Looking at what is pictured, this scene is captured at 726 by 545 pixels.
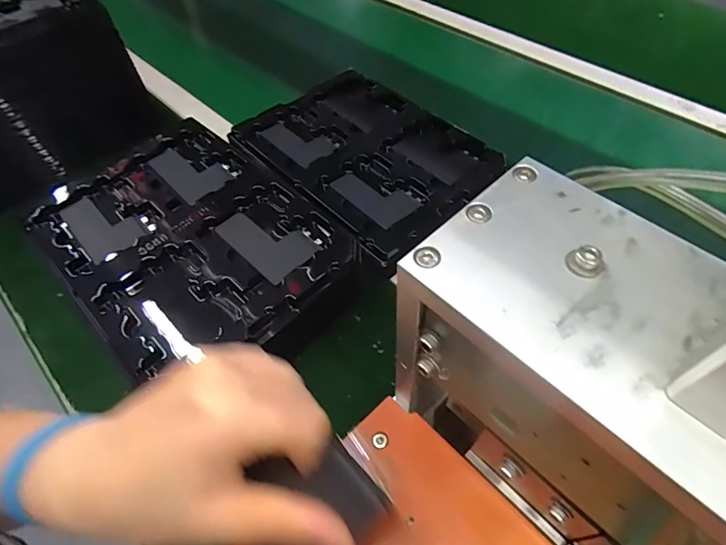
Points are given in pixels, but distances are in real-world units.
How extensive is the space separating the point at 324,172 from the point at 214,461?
0.381m

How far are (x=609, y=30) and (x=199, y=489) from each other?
91.3 cm

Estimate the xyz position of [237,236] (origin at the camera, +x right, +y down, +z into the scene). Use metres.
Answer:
(-0.119, -0.034, 0.416)

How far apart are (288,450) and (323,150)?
41.6 centimetres

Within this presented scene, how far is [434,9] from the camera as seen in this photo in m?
0.758

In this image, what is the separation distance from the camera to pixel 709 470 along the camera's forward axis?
0.378 ft

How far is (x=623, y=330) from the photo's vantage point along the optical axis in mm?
139

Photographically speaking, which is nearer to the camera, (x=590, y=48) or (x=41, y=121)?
(x=41, y=121)

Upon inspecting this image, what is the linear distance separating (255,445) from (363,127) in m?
0.457

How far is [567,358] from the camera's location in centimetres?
13.5

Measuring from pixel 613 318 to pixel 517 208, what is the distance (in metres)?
0.053

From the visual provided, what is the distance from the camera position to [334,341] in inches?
16.38

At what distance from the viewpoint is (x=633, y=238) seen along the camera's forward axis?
0.160 m

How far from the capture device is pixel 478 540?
0.221 m

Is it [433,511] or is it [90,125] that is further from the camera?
[90,125]

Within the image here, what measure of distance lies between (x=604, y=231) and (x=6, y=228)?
1.985 feet

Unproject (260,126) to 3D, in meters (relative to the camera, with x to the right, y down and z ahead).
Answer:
(-0.132, -0.188, 0.564)

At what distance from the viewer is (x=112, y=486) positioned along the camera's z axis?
18.1 cm

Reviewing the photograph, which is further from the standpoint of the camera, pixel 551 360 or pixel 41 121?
pixel 41 121

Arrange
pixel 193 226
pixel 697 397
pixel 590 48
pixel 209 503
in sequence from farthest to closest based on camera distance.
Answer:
pixel 590 48 > pixel 193 226 > pixel 209 503 > pixel 697 397

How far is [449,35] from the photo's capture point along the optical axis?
77.2 cm

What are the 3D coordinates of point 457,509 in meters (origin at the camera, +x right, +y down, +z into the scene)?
(0.049, 0.124, 0.229)

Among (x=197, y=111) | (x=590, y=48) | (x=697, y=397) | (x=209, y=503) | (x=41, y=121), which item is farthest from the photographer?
(x=590, y=48)
